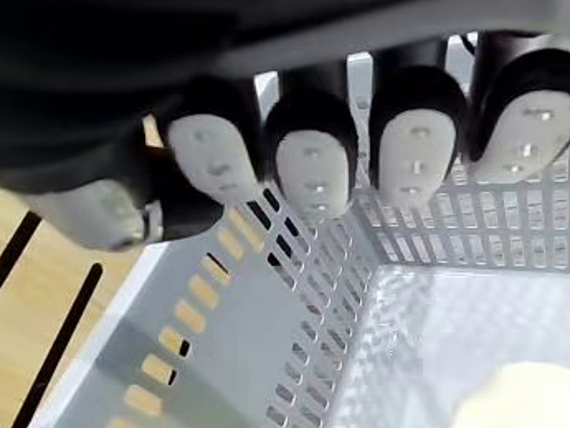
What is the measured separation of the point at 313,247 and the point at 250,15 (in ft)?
0.918

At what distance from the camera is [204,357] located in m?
0.244

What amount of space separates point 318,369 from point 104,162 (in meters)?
0.282

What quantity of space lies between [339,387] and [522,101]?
11.83 inches

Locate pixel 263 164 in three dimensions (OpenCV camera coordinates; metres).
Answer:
(-0.004, -0.009, 0.093)

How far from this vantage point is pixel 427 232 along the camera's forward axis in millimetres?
353

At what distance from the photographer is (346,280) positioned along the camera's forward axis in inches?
14.24

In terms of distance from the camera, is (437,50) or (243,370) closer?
(437,50)

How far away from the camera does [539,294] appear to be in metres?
0.322

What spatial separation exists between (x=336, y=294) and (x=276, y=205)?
0.083 m

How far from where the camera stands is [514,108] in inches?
2.94

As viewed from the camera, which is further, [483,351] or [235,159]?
[483,351]

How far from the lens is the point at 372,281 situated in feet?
1.260

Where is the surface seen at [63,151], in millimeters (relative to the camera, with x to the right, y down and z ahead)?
(-30, -8, 69)

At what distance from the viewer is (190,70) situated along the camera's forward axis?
67 mm

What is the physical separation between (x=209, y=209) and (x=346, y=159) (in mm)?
30

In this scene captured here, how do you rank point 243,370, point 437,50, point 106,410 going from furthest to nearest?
1. point 243,370
2. point 106,410
3. point 437,50

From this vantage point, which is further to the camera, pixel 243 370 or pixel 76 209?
pixel 243 370

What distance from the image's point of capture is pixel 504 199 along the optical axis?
0.983 feet

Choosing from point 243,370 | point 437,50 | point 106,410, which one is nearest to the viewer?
point 437,50

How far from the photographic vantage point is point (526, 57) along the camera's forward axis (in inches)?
2.86

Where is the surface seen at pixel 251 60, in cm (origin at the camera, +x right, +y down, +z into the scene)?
(-0.4, -2.1, 7.0)

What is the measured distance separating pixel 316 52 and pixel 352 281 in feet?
1.018
